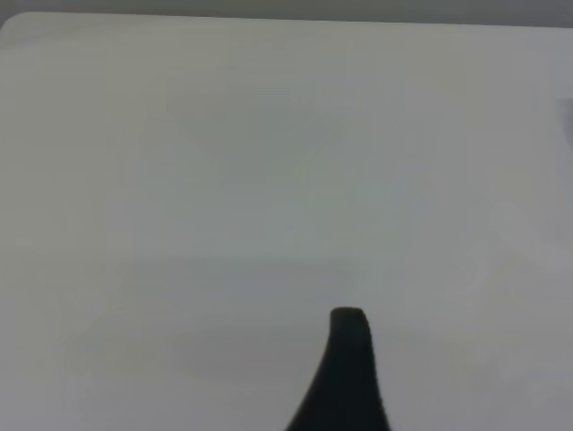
Determine whether point (100, 12) is located at a distance greater than 1700 mm from the camera. True or false?
Answer: False
For point (546, 319) and point (215, 175), which is farther from the camera? Reply in plain English.
Answer: Point (215, 175) sits farther back.
Estimate how far point (386, 131) lies from point (215, 175) in the physical scene. Reply in plain English.
Answer: Roughly 188 mm in a straight line.
Farther one, point (565, 173) or point (129, 333)? Reply in plain English.
Answer: Looks like point (565, 173).
Distance between point (546, 319) and point (100, 12) please
Reply in plain English.
Answer: Looks like 627 mm.
I want to know how far point (261, 259) is from the camera. Reply in plain English.
Answer: It's roughly 509 mm from the lens.
